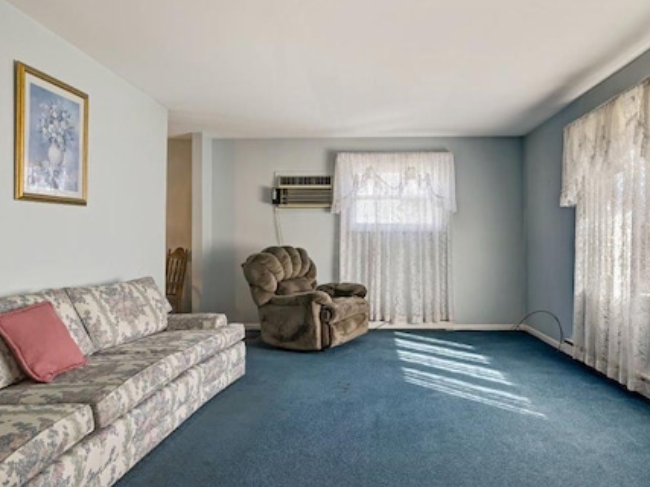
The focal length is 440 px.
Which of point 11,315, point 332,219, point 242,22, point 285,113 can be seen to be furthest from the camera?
point 332,219

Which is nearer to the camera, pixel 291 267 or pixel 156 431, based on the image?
pixel 156 431

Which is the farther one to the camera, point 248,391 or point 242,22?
point 248,391

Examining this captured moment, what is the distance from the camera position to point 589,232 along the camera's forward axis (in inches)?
140

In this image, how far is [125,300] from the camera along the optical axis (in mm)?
3230

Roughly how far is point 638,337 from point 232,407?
9.08 feet

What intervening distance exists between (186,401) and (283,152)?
3.65 meters

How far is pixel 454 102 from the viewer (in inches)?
160

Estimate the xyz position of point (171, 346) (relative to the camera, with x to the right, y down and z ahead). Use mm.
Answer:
(-949, 644, 2877)

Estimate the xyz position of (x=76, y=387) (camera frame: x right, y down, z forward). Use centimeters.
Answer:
(-111, 65, 211)

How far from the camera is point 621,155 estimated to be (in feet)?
10.0

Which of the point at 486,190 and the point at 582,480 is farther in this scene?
the point at 486,190

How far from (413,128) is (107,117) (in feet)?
10.2

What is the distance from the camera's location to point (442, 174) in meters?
5.34

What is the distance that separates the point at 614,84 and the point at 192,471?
12.7 ft

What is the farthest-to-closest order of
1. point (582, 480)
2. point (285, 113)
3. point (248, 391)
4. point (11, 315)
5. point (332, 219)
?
point (332, 219) → point (285, 113) → point (248, 391) → point (11, 315) → point (582, 480)

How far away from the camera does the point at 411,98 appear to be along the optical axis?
399cm

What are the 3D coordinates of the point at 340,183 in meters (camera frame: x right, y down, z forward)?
(0.21, -0.75, 5.48)

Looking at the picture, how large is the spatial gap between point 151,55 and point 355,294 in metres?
3.06

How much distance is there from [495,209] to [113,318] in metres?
4.33

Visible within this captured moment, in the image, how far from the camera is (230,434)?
2.55m

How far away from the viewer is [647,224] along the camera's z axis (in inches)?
109

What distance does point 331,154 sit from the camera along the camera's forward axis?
563cm
